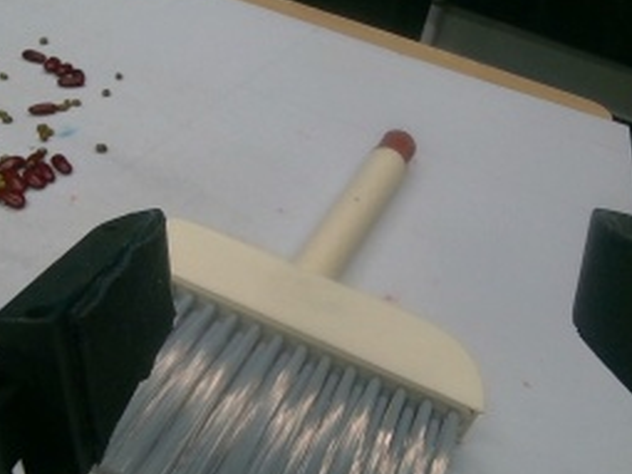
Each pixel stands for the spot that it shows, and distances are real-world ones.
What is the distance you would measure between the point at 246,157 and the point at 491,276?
0.501 ft

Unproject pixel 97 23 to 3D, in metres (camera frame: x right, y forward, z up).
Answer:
(-0.169, 0.418, 0.166)

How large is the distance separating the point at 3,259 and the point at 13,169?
0.060 meters

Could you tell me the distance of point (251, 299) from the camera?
205 millimetres

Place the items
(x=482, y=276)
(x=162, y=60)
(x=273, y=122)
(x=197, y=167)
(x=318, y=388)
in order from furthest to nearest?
(x=162, y=60), (x=273, y=122), (x=197, y=167), (x=482, y=276), (x=318, y=388)

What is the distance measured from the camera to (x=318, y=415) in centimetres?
17.9

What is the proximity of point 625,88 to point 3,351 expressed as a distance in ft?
5.893

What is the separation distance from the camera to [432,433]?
0.181m

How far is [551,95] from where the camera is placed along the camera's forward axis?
0.505m

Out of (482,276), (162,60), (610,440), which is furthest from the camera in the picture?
(162,60)

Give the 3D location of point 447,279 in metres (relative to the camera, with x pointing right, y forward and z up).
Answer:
(0.066, 0.269, -0.021)

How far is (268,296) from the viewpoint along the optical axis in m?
0.207

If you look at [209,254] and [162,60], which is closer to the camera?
[209,254]

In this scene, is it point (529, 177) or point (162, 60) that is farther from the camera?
point (162, 60)

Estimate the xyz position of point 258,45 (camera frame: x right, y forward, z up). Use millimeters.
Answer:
(-46, 437, 156)

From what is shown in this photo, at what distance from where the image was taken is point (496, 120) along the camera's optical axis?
41.2cm

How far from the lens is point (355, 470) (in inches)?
6.59

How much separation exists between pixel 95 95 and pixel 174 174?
9.4cm

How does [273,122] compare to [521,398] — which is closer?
[521,398]

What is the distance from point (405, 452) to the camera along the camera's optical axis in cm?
17.4

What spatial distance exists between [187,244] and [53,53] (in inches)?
9.09

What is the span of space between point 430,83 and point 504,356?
26.9 cm

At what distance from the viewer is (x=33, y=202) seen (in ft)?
0.843
